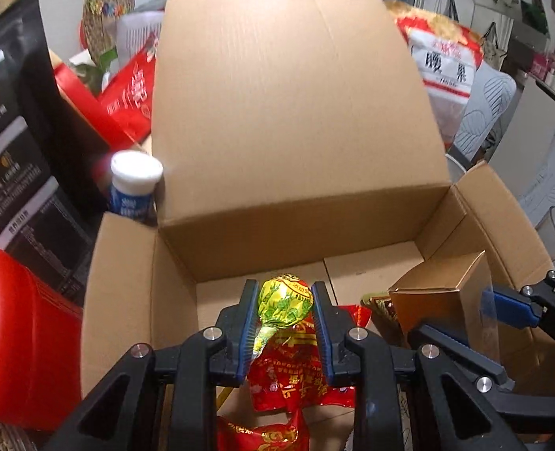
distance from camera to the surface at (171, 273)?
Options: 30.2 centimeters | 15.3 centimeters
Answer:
15.3 centimeters
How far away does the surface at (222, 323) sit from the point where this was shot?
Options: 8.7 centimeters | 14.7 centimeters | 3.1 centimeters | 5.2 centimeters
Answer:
8.7 centimeters
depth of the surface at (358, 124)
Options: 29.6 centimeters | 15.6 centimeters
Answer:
15.6 centimeters
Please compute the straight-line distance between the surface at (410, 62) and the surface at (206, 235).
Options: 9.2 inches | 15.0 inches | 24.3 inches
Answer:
9.2 inches
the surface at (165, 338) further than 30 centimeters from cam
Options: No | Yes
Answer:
No
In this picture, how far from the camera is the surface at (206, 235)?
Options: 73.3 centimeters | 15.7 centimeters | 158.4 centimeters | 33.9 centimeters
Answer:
15.7 centimeters
